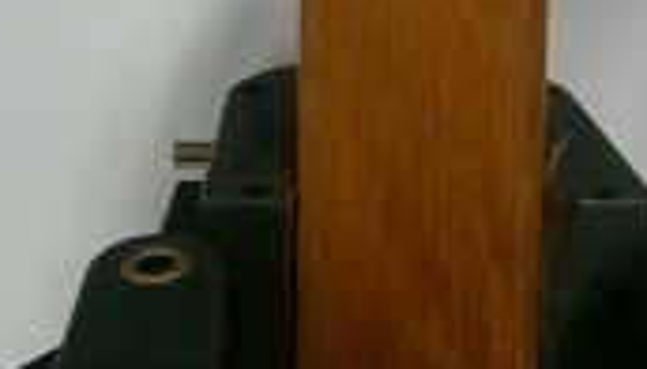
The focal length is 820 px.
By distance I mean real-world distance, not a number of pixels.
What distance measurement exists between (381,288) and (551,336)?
0.060ft

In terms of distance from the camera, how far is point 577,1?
29.0cm

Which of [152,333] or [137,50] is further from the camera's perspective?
[137,50]

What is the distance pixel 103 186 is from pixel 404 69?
21.7cm

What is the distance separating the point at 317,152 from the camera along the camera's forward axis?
0.080m

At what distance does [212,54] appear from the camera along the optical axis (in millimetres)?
296

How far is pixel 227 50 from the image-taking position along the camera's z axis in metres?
0.296

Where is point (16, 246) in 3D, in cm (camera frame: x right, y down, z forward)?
(-10.1, 2.0, 27.2)

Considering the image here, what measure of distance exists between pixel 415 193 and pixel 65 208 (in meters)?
0.219

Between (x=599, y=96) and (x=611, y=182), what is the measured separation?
0.203 meters

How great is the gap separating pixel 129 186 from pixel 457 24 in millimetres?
216

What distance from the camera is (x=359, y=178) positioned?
7.9 cm

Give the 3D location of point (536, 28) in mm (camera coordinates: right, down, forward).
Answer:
(20, -15, 77)

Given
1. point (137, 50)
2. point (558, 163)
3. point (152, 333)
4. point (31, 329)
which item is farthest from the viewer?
point (137, 50)

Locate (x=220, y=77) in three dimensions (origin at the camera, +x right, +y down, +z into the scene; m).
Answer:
(-0.037, -0.039, 0.292)

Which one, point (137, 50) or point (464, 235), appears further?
point (137, 50)

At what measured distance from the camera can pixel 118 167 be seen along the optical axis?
280 millimetres

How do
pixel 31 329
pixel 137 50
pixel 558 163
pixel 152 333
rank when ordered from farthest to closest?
pixel 137 50 → pixel 31 329 → pixel 558 163 → pixel 152 333

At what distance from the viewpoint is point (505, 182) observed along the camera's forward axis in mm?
78

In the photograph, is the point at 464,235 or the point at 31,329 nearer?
the point at 464,235

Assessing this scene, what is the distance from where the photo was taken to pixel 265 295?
82 mm

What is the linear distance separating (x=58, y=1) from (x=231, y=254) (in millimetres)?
260

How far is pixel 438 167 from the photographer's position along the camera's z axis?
0.078 metres
